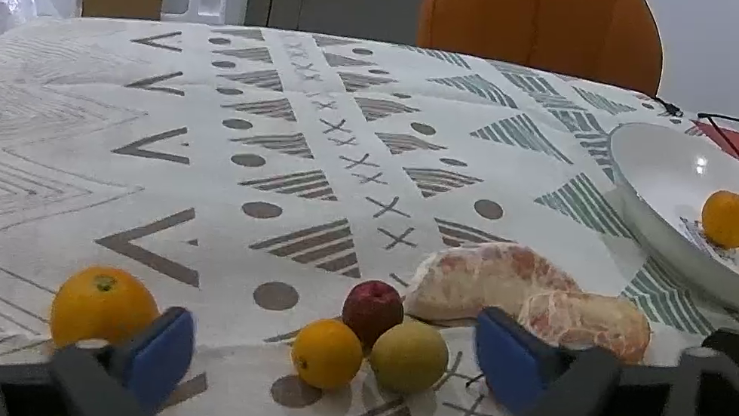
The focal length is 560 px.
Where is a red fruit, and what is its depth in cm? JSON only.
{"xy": [375, 303], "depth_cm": 21.3}
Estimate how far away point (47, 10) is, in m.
1.377
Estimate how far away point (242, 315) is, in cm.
21.4
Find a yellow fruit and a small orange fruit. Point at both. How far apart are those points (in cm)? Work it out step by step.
Yellow fruit: pixel (325, 351), depth: about 18.6 cm
Small orange fruit: pixel (727, 218), depth: about 31.2 cm
Offset across the image: about 26.9 cm
Depth offset = 31.2 - 18.6 = 12.6 cm
Straight-line distance = sqrt(offset across the image^2 + depth offset^2) = sqrt(26.9^2 + 12.6^2) = 29.7 cm
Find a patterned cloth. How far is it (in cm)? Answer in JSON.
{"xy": [249, 171], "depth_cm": 29.2}
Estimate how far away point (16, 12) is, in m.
1.290
